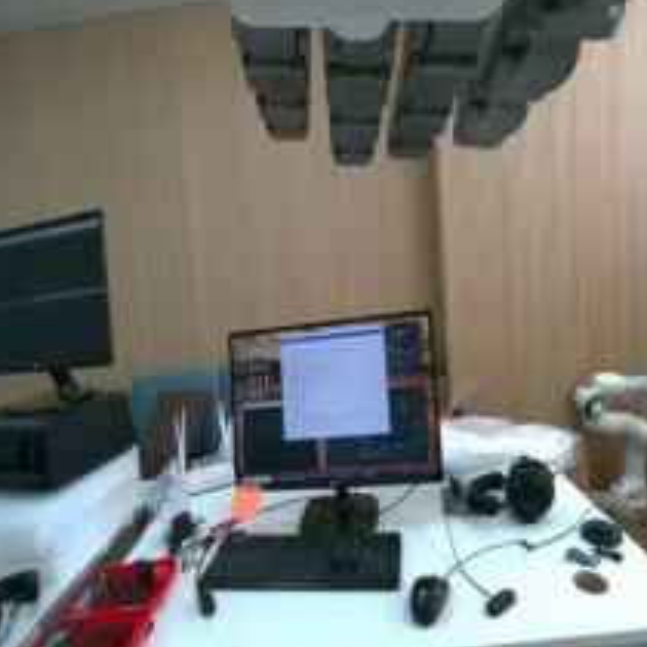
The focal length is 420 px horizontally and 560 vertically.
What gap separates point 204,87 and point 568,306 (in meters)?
2.444

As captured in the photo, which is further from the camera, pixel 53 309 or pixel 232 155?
pixel 232 155

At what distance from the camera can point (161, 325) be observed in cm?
280.2

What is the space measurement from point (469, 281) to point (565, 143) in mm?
817

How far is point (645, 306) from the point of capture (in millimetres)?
2455

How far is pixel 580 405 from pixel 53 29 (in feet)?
11.837

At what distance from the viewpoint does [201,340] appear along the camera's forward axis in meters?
2.800

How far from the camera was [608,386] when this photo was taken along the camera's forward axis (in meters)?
2.277

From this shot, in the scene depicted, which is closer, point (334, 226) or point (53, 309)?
point (53, 309)

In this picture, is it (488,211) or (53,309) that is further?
(488,211)

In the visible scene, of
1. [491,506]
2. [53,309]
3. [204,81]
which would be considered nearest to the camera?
[491,506]

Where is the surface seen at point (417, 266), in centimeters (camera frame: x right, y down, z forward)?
(59.7, -27.3, 267.2)

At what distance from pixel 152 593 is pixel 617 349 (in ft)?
8.711

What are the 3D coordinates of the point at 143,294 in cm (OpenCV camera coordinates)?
(-118.3, -14.5, 279.4)

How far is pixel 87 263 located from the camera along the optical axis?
115.8cm

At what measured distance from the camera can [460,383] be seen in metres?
2.280

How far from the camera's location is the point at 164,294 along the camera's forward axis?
2.790 m

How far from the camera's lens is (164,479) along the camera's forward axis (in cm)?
114.1

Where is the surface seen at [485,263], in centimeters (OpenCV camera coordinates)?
(93.7, -26.2, 242.0)

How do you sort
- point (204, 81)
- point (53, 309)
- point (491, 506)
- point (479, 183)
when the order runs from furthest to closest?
1. point (204, 81)
2. point (479, 183)
3. point (53, 309)
4. point (491, 506)

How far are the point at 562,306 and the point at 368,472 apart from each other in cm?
192.3

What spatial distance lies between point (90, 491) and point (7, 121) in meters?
2.508

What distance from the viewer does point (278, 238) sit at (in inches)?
107.43
